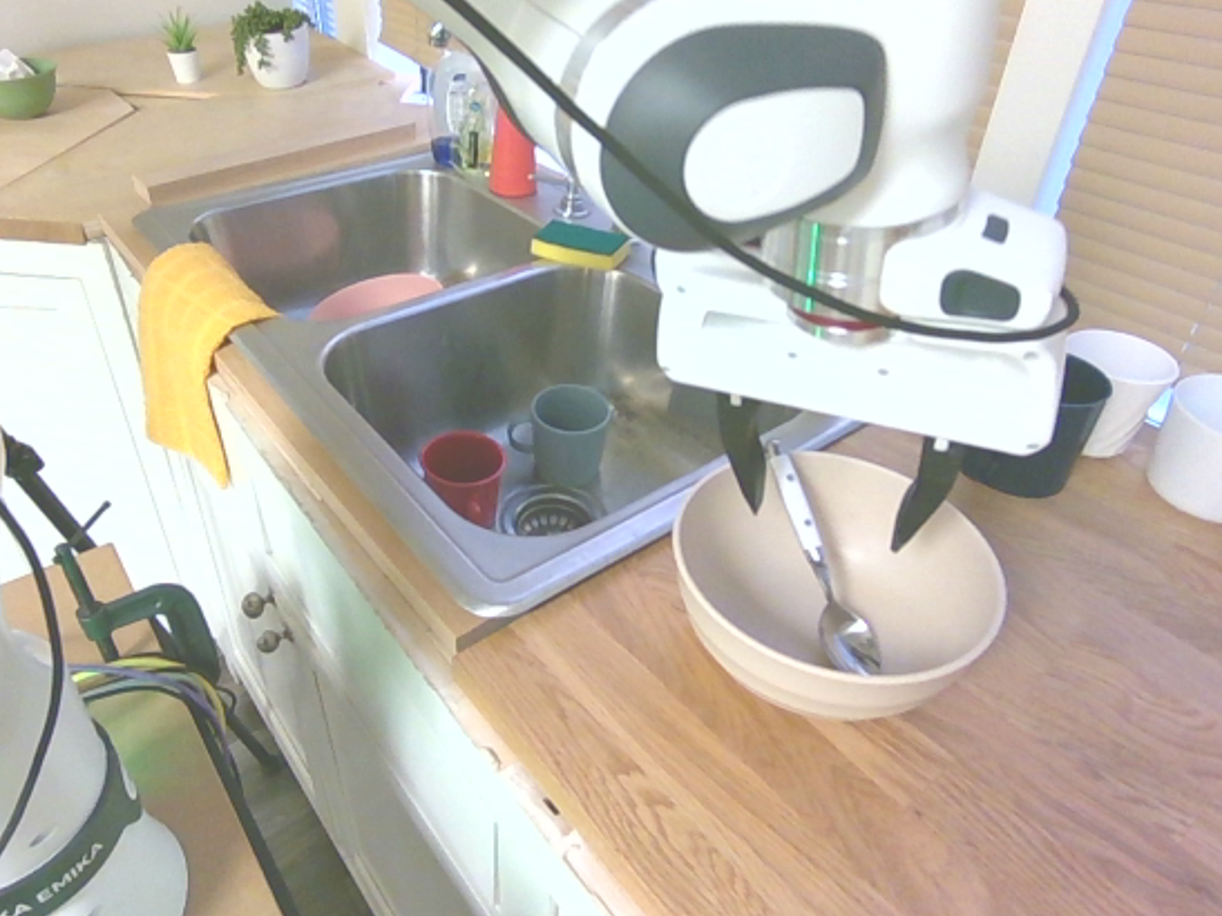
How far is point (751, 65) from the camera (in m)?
0.294
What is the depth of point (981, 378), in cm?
40.3
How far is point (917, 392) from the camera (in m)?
0.424
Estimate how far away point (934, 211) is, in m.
0.364
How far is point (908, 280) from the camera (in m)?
0.373
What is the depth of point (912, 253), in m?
0.366
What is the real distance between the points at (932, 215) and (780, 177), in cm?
8.9
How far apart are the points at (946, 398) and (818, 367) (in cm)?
6.0
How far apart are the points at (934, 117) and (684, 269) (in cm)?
14.3
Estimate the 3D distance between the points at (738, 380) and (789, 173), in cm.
17.6
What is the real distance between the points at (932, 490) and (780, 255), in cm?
16.1
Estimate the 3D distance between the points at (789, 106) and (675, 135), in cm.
4.1
